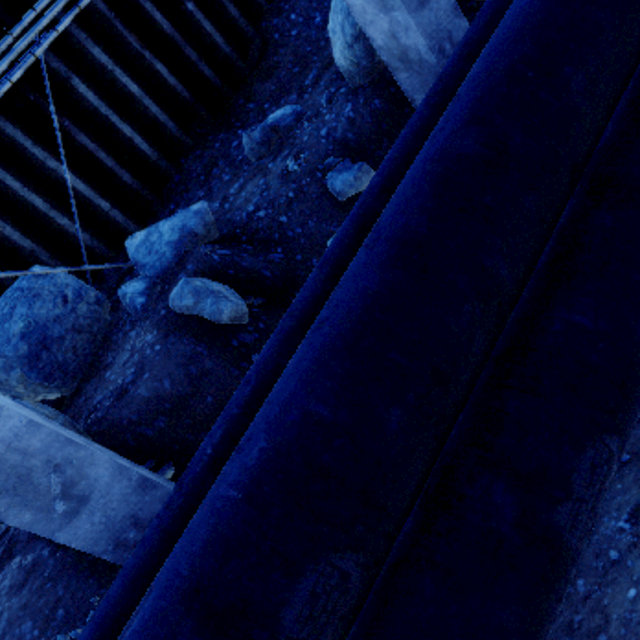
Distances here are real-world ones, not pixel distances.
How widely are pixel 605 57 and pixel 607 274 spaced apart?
94 cm

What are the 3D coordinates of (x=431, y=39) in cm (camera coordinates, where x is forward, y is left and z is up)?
(549, -105, 255)

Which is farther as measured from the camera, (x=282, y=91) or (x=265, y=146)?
(x=282, y=91)

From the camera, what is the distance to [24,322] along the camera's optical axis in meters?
6.17

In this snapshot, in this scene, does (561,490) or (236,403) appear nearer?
(561,490)

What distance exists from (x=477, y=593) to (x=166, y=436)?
3.97 meters

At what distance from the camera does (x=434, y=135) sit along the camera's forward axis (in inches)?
99.0

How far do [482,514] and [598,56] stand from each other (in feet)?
6.45

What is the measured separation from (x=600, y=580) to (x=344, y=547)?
189 centimetres

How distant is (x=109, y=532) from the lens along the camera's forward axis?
413 cm

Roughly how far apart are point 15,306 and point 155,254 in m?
1.43

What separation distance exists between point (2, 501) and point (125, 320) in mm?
2969

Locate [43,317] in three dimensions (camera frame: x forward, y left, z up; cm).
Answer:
(631, 276, 0)

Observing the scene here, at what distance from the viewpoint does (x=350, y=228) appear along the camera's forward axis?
12.6 ft

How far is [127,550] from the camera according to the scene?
13.8ft

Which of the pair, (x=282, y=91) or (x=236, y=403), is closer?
(x=236, y=403)

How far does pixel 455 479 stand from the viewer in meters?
2.21

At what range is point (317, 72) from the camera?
27.0ft

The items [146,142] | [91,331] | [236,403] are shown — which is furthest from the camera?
[146,142]

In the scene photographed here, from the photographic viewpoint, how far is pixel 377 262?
2208 millimetres

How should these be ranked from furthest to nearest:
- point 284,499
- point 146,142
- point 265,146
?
point 146,142
point 265,146
point 284,499

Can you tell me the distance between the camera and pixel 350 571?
6.10 feet

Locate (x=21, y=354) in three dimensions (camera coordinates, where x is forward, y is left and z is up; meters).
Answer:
(6.05, 2.86, -0.36)
